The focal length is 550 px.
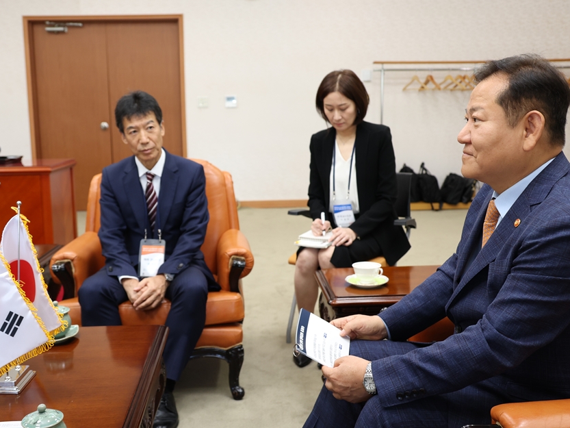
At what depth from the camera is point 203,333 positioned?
2.35m

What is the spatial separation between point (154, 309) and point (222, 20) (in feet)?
16.1

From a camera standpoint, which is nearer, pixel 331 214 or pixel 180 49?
pixel 331 214

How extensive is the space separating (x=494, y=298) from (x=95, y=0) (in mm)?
6193

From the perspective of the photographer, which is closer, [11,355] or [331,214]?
[11,355]

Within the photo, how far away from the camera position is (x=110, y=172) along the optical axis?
103 inches

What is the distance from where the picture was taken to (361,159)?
9.38 ft

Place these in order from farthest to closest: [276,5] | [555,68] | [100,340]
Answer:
[276,5], [100,340], [555,68]

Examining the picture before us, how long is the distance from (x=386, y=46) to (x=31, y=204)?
181 inches

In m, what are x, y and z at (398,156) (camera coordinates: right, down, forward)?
(1.42, -0.72, 6.96)

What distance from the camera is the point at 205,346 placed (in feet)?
7.75

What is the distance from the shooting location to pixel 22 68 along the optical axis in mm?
6338

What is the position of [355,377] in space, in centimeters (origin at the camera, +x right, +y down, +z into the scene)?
(17, 40, 135)

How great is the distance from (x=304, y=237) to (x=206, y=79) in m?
4.25

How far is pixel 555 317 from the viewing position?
1172 mm

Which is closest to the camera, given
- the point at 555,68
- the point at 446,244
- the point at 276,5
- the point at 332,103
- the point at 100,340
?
the point at 555,68

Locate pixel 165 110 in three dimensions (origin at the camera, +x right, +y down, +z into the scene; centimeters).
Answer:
(-145, -125, 665)

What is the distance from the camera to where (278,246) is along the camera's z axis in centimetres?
507

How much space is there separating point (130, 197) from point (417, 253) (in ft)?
9.57

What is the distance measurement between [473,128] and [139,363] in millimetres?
1103

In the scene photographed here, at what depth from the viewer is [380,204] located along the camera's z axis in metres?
2.84

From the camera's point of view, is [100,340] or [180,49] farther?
[180,49]

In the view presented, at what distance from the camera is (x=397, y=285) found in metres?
2.20
